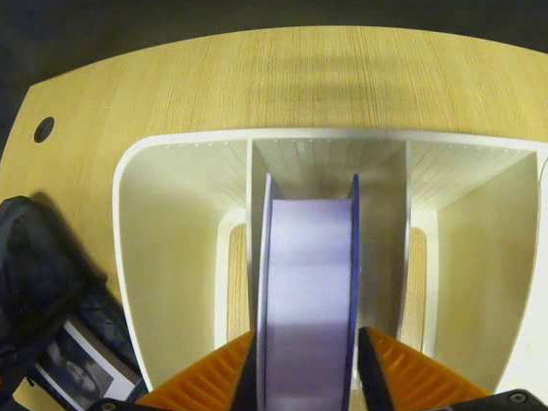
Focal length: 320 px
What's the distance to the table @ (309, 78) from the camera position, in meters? Estimated at 0.372 meters.
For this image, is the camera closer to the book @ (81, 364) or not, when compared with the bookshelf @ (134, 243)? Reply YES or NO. NO
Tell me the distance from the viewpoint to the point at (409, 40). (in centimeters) I'd estimate 35.5 centimeters.
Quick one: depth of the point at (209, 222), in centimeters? Looks like 34.4 centimeters.
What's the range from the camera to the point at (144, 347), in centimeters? The depth is 20.4 centimeters.
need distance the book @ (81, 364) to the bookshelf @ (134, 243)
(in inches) That's roughly 11.2 inches.
